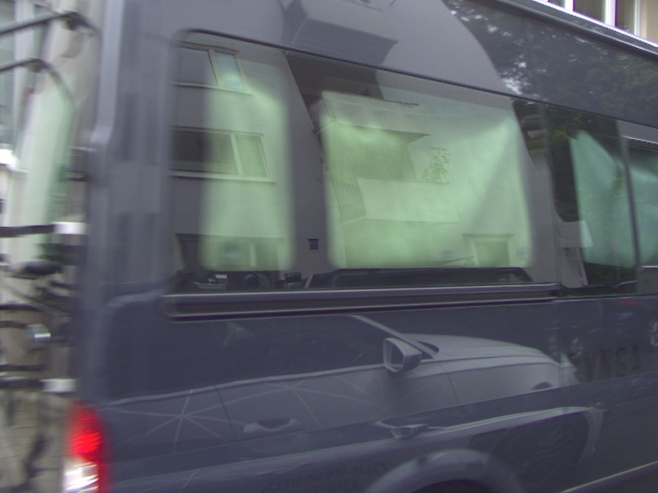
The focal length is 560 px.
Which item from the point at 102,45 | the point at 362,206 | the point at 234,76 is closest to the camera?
the point at 102,45

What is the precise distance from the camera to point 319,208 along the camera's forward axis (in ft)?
4.64

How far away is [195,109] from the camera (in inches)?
47.2

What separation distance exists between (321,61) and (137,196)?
70cm

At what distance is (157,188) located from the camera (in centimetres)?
117

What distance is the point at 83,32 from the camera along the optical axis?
1.19m

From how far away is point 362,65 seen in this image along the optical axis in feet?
5.30

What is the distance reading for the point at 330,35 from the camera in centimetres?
152

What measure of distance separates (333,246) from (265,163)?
0.88 feet

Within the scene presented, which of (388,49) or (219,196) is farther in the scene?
(388,49)

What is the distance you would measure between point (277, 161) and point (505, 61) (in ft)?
3.04

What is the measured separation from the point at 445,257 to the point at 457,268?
0.28 feet

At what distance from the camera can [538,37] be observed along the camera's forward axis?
216cm

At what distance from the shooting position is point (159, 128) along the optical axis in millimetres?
1170

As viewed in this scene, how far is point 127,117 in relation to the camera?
1.12 meters

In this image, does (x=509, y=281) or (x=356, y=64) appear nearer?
(x=356, y=64)

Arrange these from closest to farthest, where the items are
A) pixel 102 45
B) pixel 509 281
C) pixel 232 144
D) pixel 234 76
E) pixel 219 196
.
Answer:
pixel 102 45, pixel 219 196, pixel 232 144, pixel 234 76, pixel 509 281

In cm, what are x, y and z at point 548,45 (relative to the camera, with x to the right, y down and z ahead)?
(78, -70, 213)

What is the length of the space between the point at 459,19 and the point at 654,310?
1.31 metres

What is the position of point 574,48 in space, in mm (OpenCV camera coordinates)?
(922, -730, 2266)

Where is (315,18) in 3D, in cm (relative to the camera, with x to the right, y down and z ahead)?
(-4, -58, 148)

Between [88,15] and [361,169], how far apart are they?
776mm

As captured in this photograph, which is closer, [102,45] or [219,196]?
[102,45]
